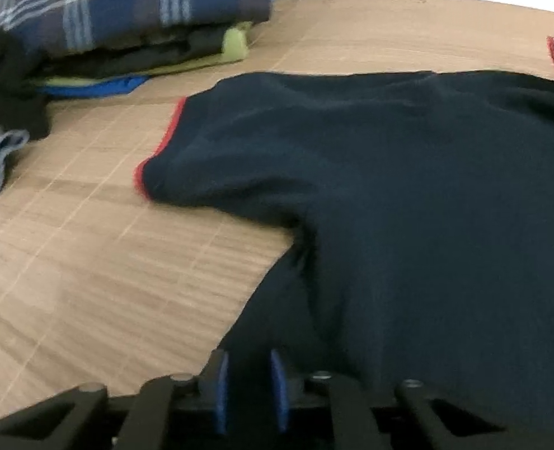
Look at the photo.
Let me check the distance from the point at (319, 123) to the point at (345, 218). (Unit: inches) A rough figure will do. 4 in
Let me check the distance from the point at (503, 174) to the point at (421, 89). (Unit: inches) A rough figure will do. 4 in
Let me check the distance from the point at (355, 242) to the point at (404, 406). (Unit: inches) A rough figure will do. 5 in
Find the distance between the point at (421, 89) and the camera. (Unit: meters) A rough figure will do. The camera is 0.30 m from the point at (421, 89).
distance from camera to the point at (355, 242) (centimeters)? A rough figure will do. About 20 cm.
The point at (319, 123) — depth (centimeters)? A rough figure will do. Estimated at 28 cm.
